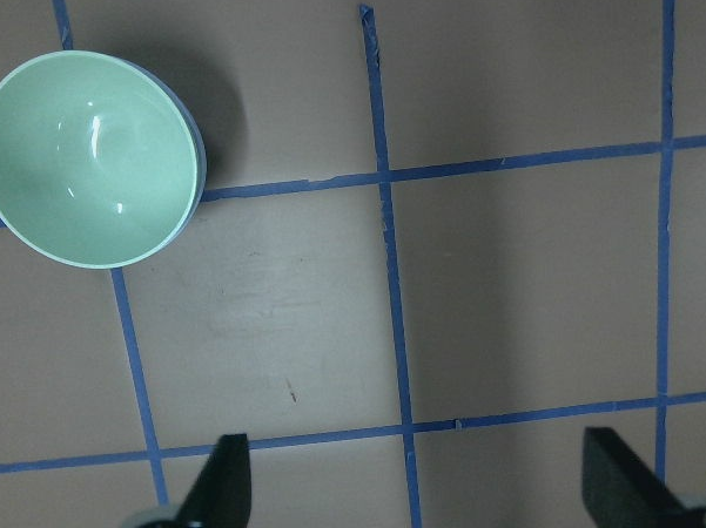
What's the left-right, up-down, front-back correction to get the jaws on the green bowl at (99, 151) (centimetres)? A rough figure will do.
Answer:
Approximately 23 centimeters left, 10 centimeters up and 29 centimeters forward.
